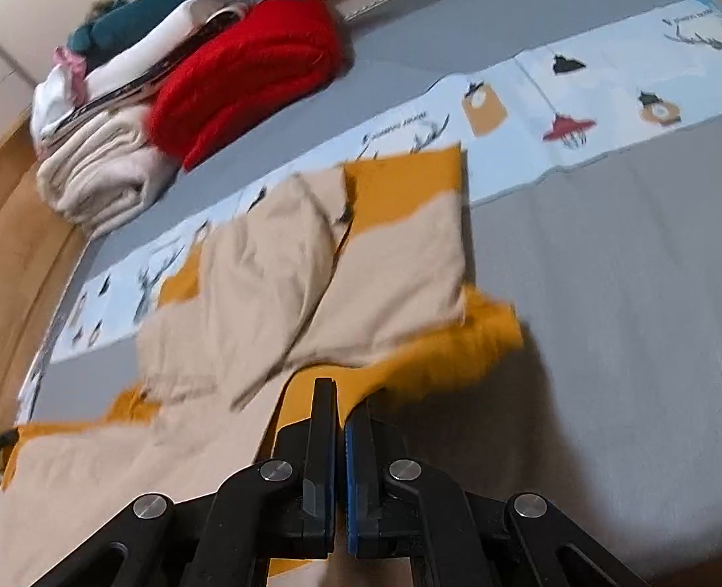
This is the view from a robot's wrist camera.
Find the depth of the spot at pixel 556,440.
Around 28.1 centimetres
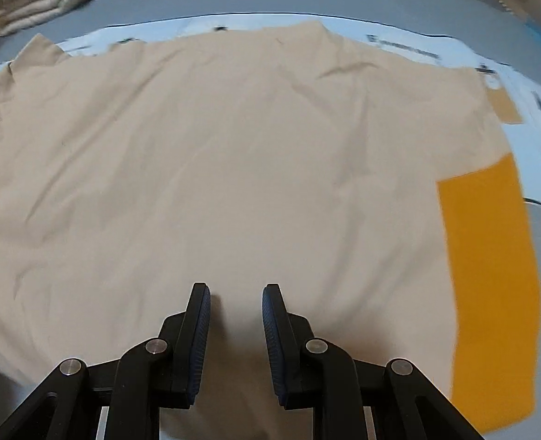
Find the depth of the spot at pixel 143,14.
Around 41.2 centimetres
